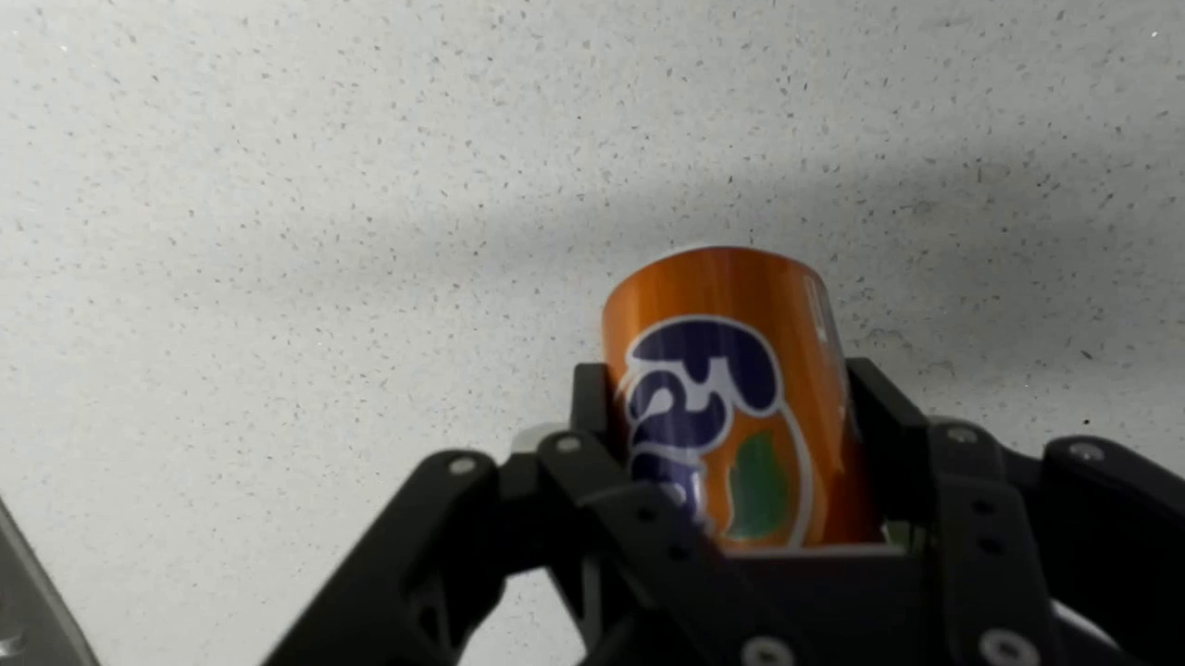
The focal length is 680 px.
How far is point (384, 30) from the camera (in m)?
0.277
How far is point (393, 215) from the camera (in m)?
0.312
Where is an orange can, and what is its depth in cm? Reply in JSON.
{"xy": [717, 325], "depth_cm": 14.3}
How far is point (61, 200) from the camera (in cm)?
32.8
